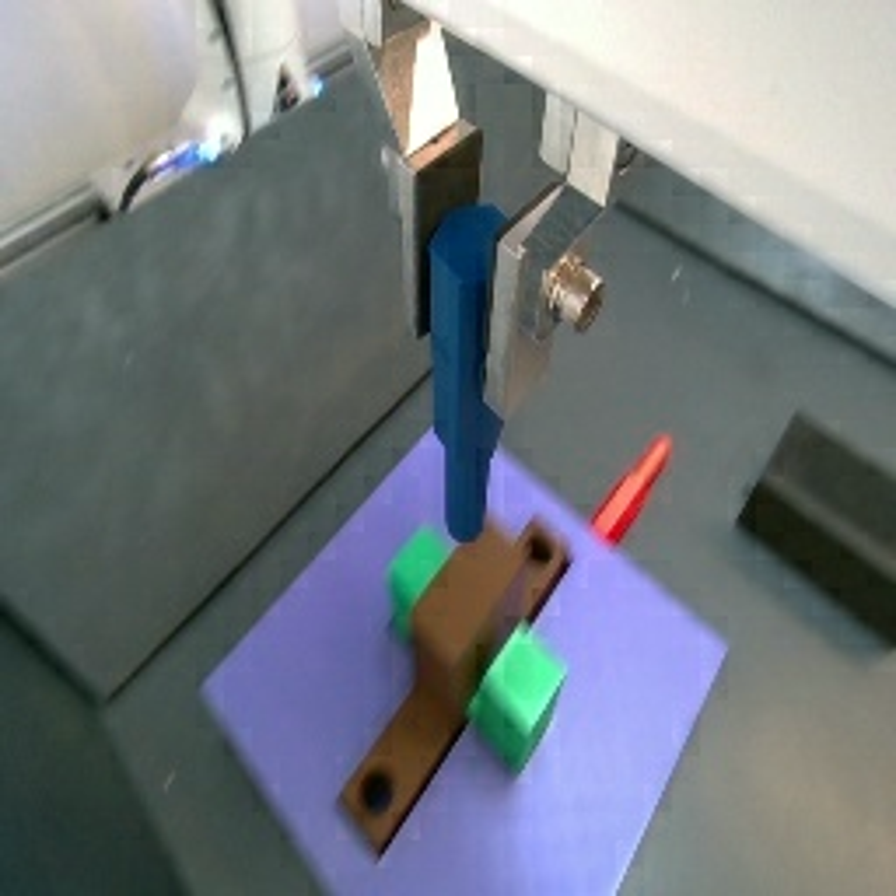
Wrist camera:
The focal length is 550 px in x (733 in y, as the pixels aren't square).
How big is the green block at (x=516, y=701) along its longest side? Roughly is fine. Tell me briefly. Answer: It's about 6 cm long.
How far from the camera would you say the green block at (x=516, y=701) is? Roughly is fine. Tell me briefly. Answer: Close to 27 cm.
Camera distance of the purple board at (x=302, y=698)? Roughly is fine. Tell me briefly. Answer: About 33 cm.
